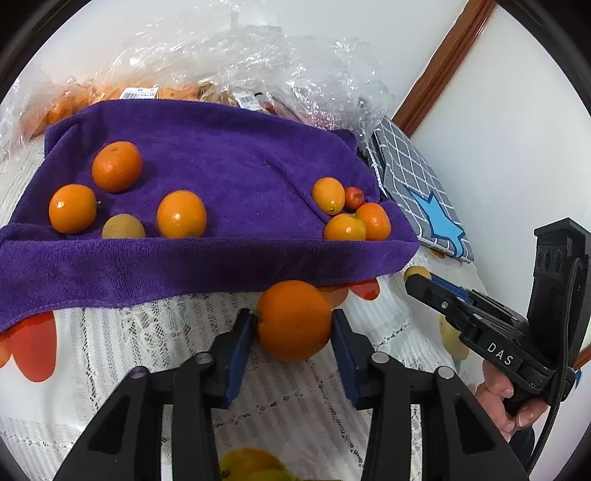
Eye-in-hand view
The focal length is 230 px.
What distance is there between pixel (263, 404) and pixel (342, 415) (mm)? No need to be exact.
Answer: 51 mm
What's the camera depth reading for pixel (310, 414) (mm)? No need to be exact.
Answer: 107 mm
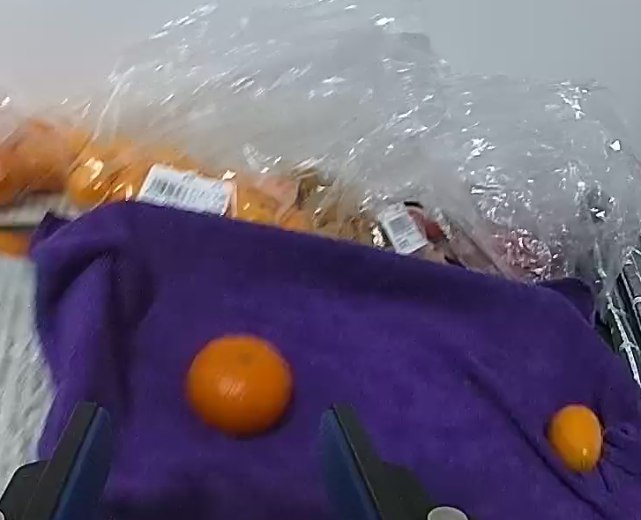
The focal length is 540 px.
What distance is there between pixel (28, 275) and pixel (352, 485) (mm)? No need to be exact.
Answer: 231 mm
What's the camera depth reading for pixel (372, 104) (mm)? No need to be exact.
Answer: 423 mm
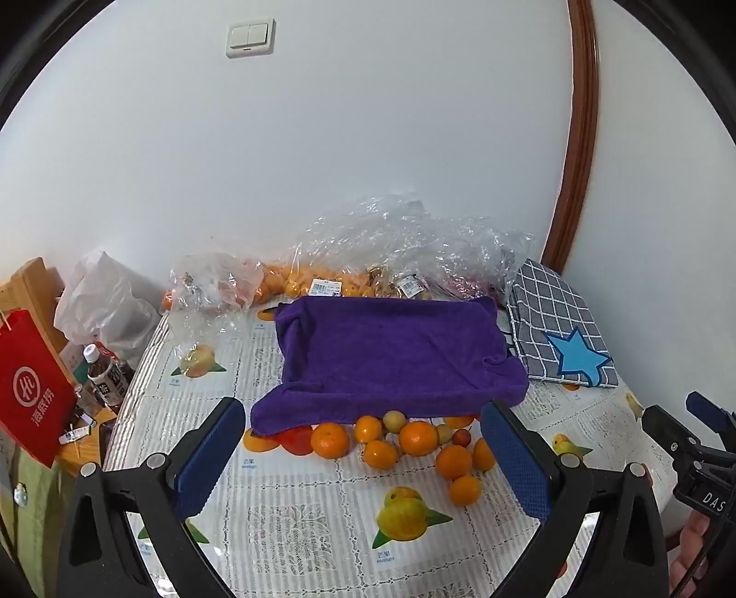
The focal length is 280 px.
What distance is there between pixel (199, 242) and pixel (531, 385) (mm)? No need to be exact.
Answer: 696 mm
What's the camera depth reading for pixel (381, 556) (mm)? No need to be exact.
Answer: 196 mm
